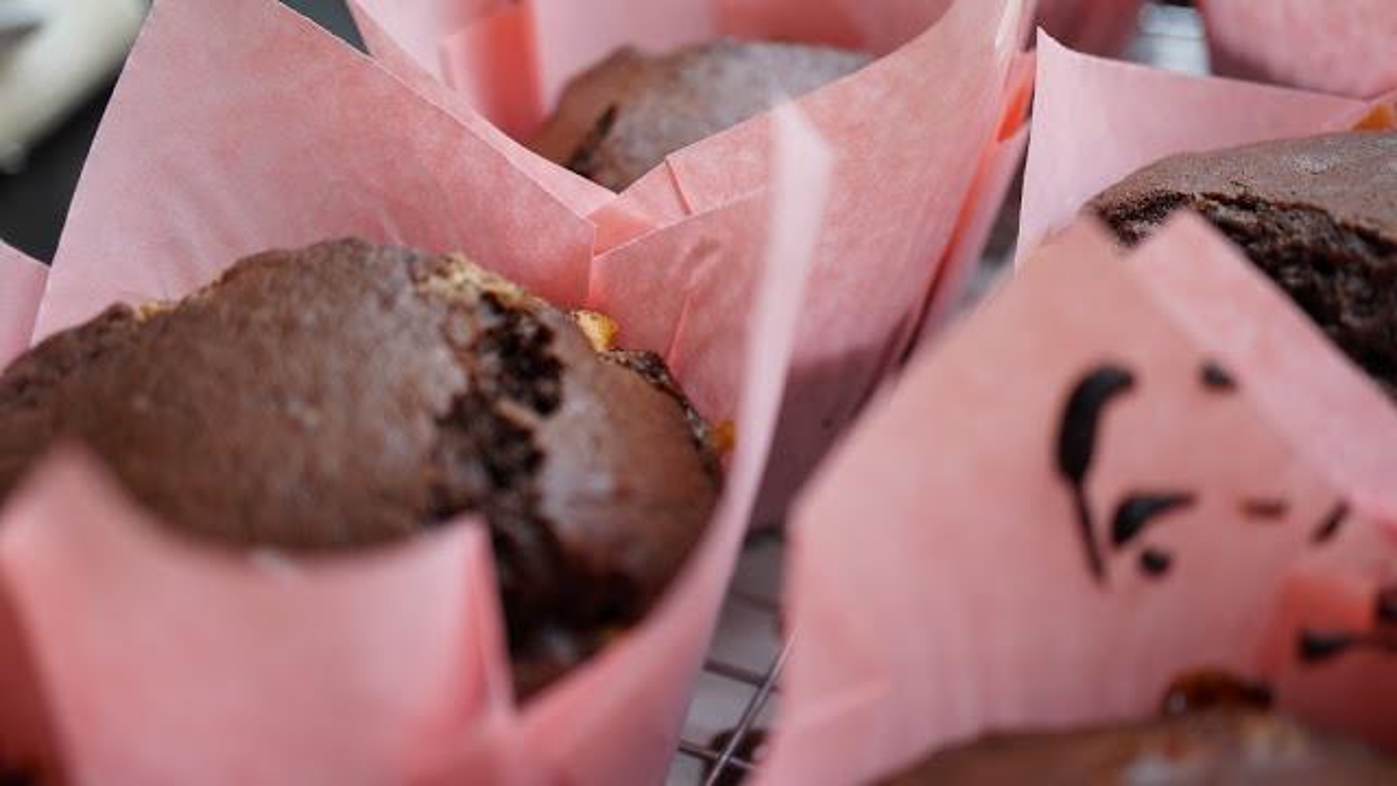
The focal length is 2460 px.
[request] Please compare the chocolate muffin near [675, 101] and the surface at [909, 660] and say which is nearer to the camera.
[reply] the surface at [909, 660]
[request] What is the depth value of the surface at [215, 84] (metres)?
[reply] 0.30 metres
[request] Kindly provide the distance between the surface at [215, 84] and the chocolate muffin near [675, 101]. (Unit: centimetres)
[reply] 8 centimetres
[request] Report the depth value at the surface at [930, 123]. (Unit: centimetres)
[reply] 31 centimetres
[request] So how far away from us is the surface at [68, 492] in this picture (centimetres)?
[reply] 22 centimetres
